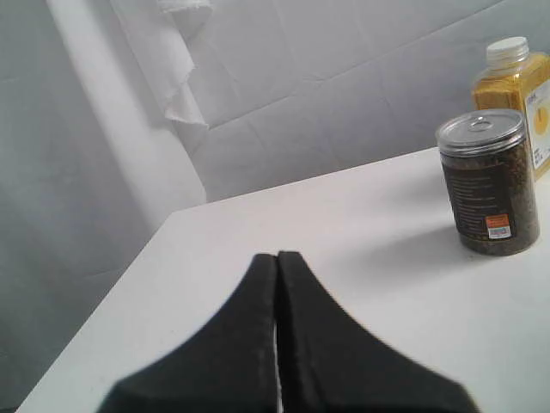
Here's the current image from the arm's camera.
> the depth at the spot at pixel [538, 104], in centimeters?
Around 46.5 cm.
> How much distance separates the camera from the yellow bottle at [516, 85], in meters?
It's about 0.443 m away.
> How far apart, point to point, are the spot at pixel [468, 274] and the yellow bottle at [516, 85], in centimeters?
I'd say 20.7 cm.
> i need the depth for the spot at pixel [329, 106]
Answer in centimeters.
The camera is 84.4 cm from the spot at pixel [329, 106].
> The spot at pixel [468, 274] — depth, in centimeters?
Estimated at 38.8 cm.
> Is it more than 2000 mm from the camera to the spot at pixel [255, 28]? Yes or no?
no
